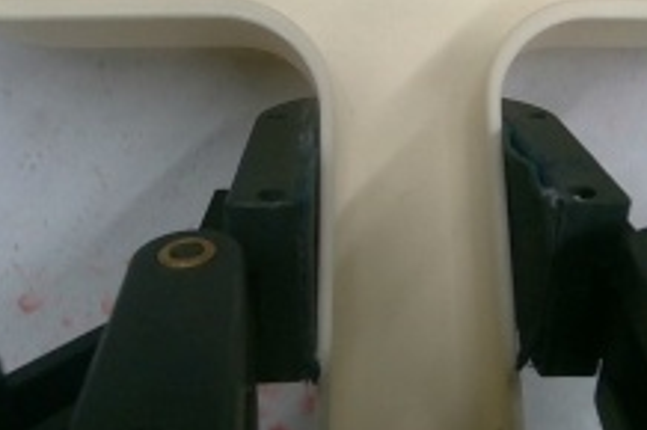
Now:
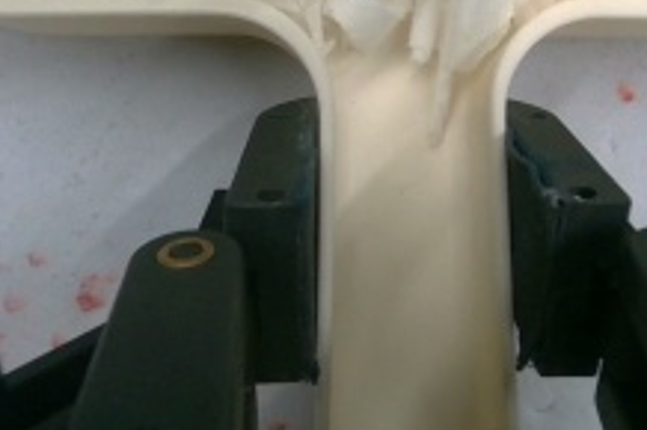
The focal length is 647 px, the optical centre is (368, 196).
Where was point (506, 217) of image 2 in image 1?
on the gripper
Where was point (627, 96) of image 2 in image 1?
out of view
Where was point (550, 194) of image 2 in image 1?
on the gripper
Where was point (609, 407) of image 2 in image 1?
on the gripper
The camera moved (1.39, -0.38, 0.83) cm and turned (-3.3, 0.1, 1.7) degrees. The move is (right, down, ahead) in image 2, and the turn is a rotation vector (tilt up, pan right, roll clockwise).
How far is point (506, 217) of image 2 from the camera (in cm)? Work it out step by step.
Match in image 1: it moves with the camera, so can't triangulate
Depth by eye ≈ 9.1 cm
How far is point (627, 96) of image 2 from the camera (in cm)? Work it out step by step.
Match in image 1: out of view, so can't triangulate
Depth by eye ≈ 11.5 cm
